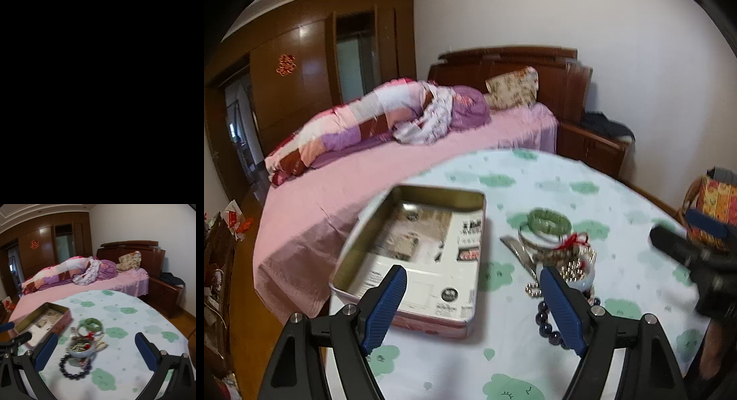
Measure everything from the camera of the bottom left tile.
Operator: What's the depth to the wooden nightstand near [166, 297]? Answer in a sentence.
Robot: The wooden nightstand near [166, 297] lies at roughly 40.3 inches from the camera.
Operator: Next, the distance between the table near [128, 324] and the wooden nightstand near [166, 297]. Answer in a sentence.
Robot: In the real scene, the table near [128, 324] and the wooden nightstand near [166, 297] are separated by 44.4 inches, point to point.
Operator: How far from the point at [123, 304] is the point at [163, 347]? Answer in a sentence.
Robot: The point at [123, 304] lies at a distance from the point at [163, 347] of about 9.5 inches.
Operator: i need the depth for the table near [128, 324]
Answer in a sentence.
Robot: The table near [128, 324] has a depth from the camera of 11.4 inches.
Operator: How far off is the point at [156, 299] from whoever took this picture? Answer in a sentence.
Robot: Along the camera's viewing axis, the point at [156, 299] is 47.3 inches out.
Operator: Along the viewing direction, how far away is the point at [30, 301]? Tell me briefly.
Robot: The camera depth at the point at [30, 301] is 33.4 inches.
